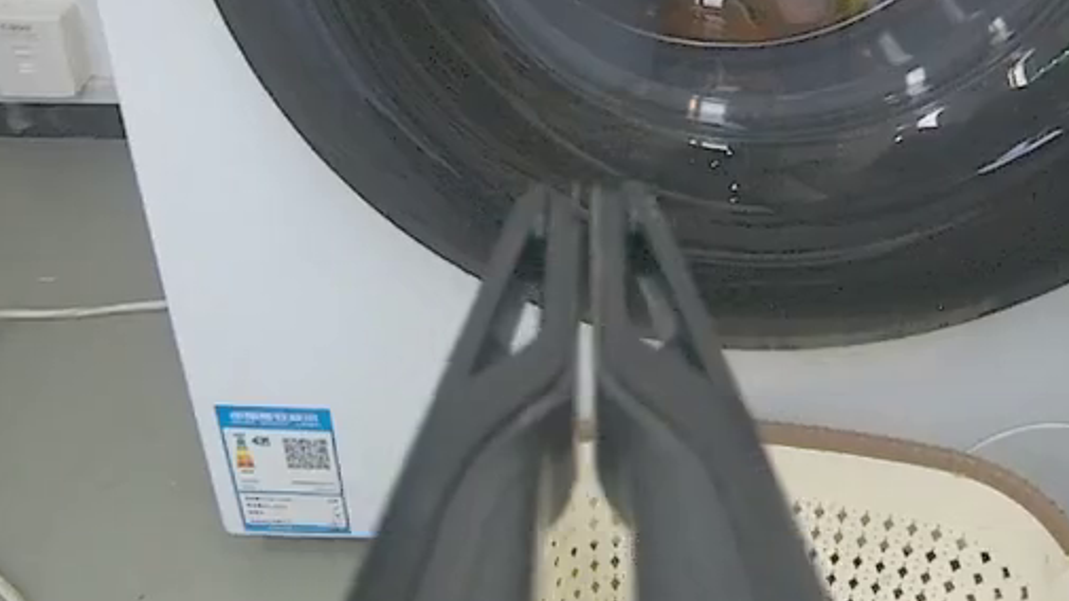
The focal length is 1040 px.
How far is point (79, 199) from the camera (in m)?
1.06
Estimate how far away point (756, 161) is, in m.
0.50
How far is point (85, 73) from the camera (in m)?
1.13
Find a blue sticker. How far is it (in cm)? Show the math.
Position in the image: (280, 447)
Endpoints: (231, 478), (338, 460)
Apparent span = sqrt((338 - 231)^2 + (478 - 460)^2) = 109 px
Actual span: about 7.0 cm
Depth = focal length * actual span / apparent span = 1040 * 7.0 / 109 = 66.8 cm
